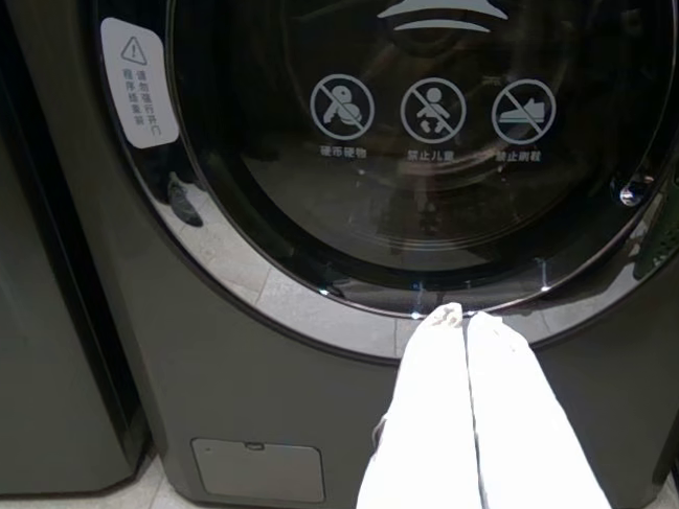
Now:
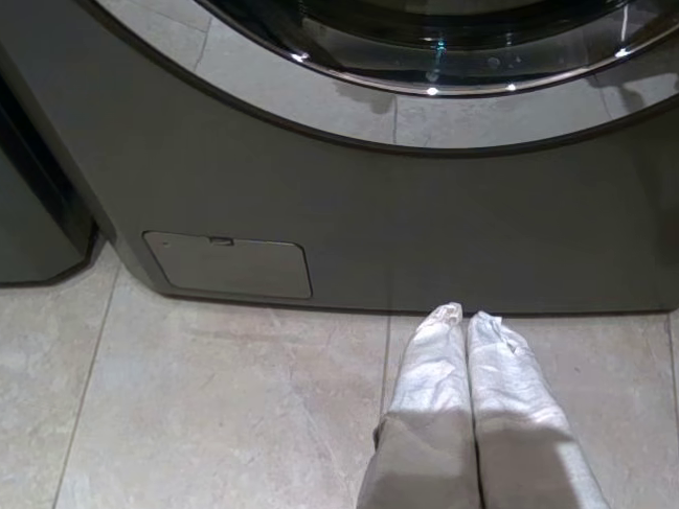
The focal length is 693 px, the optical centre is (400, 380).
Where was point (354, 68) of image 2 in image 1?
[364, 302]
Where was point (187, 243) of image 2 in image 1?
[226, 448]
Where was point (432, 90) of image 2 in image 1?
[420, 315]
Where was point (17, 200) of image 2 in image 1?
[93, 416]
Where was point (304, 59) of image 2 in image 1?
[332, 294]
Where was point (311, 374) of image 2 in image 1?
out of view
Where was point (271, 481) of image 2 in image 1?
out of view
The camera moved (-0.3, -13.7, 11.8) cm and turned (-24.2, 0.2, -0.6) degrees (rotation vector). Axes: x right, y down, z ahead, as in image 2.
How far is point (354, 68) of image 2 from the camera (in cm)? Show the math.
Same point in image 1: (364, 302)
Lens distortion: small
Corrected for the turn = (364, 302) rotated by (24.2, -0.2, 0.6) degrees = (358, -31)
Disparity in y = -31 - 68 = -99 px
Pixels from centre = -31 - 380 = -411 px
Depth = (focal length × move down - pixels from centre × move ahead) / disparity = (693 × (-13.7) - (-411) × 11.8) / (-99) = (-9494.1 - (-4849.8)) / (-99) = -4644.3 / (-99) = 46.9 cm
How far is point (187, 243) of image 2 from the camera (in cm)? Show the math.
Same point in image 1: (226, 448)
Lens distortion: small
Corrected for the turn = (226, 448) rotated by (24.2, -0.2, 0.6) degrees = (215, 145)
Disparity in y = 145 - 243 = -98 px
Pixels from centre = 145 - 380 = -235 px
Depth = (focal length × move down - pixels from centre × move ahead) / disparity = (693 × (-13.7) - (-235) × 11.8) / (-98) = (-9494.1 - (-2773)) / (-98) = -6721.1 / (-98) = 68.6 cm
